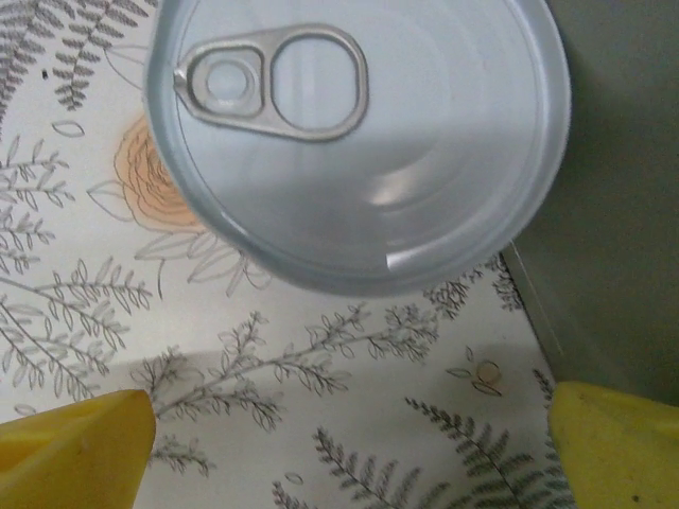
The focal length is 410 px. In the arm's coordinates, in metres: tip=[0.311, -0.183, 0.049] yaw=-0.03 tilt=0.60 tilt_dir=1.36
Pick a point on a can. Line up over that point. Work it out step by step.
Can: pixel (371, 143)
Going straight down, the gripper lands at: (338, 382)
Gap right in the picture ~ 0.001 m
Gap up in the picture ~ 0.050 m
Picture right, in the arm's axes = (cos(yaw), sin(yaw)) = (cos(-0.03), sin(-0.03)) = (1.000, -0.030)
Picture up, in the arm's axes = (-sin(yaw), cos(yaw)) = (0.030, 1.000)
Move = gap right * picture right + gap up * picture up = 0.001 * (1.000, -0.030) + 0.050 * (0.030, 1.000) = (0.003, 0.050) m
New position = tip + move = (0.311, -0.183) + (0.003, 0.050) = (0.314, -0.133) m
Distance to move = sqrt(0.003**2 + 0.050**2) = 0.050 m
Lined up already (within 0.02 m)? 0.050 >= 0.02, so no
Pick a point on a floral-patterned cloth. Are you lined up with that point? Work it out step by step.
Floral-patterned cloth: pixel (298, 398)
Going straight down, the gripper lands at: (338, 382)
Gap right in the picture ~ -0.012 m
Gap up in the picture ~ -0.004 m
Picture right, in the arm's axes = (cos(yaw), sin(yaw)) = (cos(-0.03), sin(-0.03)) = (1.000, -0.030)
Picture up, in the arm's axes = (-sin(yaw), cos(yaw)) = (0.030, 1.000)
Move = gap right * picture right + gap up * picture up = -0.012 * (1.000, -0.030) + (-0.004) * (0.030, 1.000) = (-0.012, -0.004) m
New position = tip + move = (0.311, -0.183) + (-0.012, -0.004) = (0.299, -0.187) m
Distance to move = sqrt((-0.012)**2 + (-0.004)**2) = 0.013 m
Lined up (within 0.02 m)? 0.013 < 0.02, so yes
